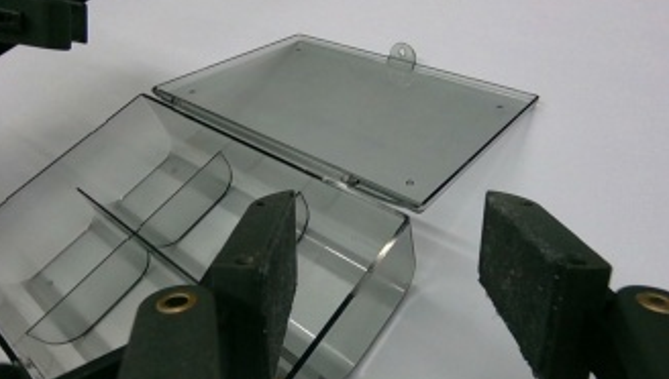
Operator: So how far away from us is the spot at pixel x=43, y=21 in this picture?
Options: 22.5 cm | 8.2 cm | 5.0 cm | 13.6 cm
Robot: 22.5 cm
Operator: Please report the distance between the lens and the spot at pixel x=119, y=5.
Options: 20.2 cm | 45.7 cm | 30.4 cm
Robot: 45.7 cm
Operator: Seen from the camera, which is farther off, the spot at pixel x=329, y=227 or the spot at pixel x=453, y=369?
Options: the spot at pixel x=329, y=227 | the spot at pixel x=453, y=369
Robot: the spot at pixel x=329, y=227
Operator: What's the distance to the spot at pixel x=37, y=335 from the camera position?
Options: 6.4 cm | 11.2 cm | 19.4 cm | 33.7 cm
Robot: 19.4 cm
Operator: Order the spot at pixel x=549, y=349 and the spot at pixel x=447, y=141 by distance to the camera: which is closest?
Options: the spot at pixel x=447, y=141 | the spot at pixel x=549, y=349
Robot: the spot at pixel x=549, y=349
